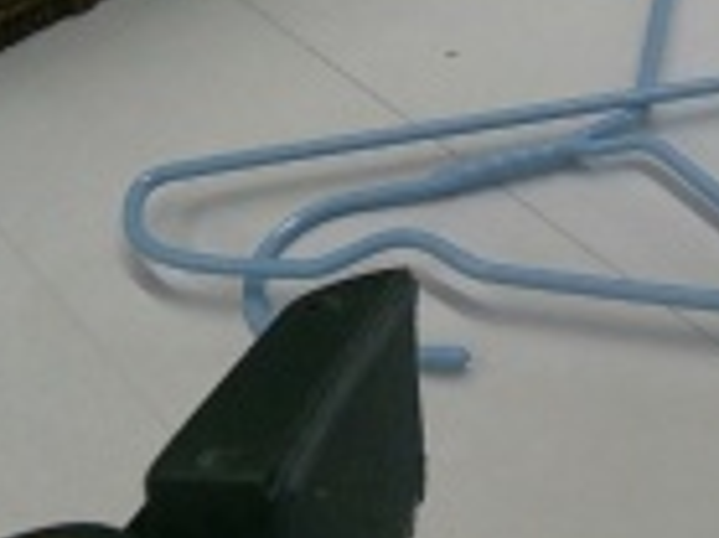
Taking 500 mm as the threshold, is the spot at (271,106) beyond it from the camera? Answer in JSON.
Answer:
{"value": false}
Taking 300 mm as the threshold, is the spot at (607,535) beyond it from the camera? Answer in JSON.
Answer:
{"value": false}
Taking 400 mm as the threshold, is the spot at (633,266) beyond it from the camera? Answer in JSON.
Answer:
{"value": false}
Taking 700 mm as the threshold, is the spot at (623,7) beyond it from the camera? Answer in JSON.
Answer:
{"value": false}
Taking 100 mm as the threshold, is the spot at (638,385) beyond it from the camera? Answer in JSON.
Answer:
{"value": true}
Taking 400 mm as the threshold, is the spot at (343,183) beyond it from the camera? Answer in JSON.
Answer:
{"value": false}
